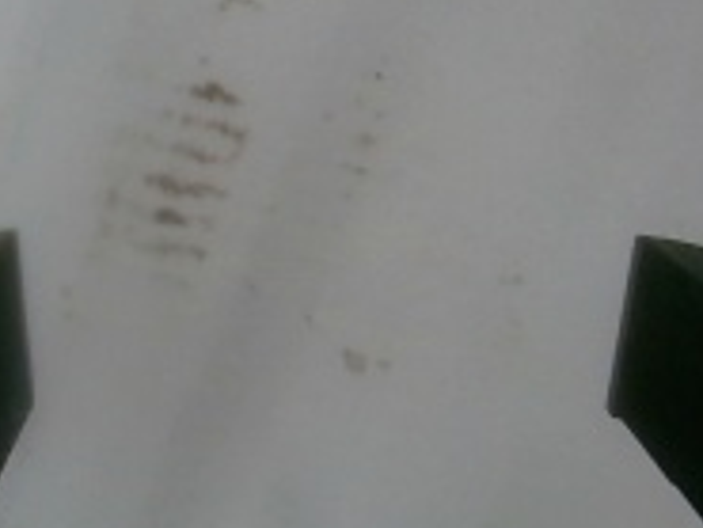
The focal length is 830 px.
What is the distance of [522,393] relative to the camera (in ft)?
0.94

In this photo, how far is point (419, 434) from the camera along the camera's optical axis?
284mm

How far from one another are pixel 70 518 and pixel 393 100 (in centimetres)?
18.2

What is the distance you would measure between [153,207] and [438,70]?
0.11 metres

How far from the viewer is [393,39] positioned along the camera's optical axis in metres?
0.28

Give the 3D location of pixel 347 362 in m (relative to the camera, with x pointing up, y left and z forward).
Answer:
(-0.033, 0.002, 0.283)

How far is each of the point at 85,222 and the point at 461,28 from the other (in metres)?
0.14

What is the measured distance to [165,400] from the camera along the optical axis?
11.01 inches

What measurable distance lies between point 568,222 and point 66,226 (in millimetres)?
170

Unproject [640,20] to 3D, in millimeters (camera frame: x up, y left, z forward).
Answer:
(81, -94, 286)

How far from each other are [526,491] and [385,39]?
159 millimetres

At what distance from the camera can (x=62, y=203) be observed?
27.8 centimetres

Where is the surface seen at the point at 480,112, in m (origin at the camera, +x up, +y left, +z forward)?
(0.051, -0.042, 0.284)

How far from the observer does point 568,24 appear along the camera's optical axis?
0.936 ft

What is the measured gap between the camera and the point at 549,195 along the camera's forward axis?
0.29m

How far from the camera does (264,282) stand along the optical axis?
0.28 meters

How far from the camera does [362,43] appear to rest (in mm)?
282
